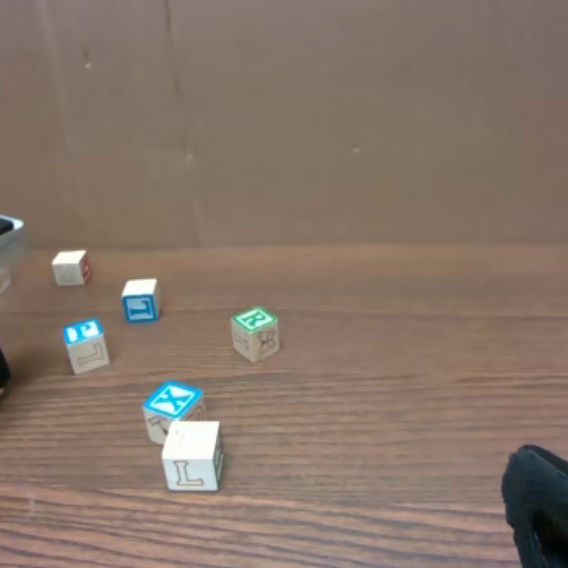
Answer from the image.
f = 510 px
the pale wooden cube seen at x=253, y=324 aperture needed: 1.5 inches
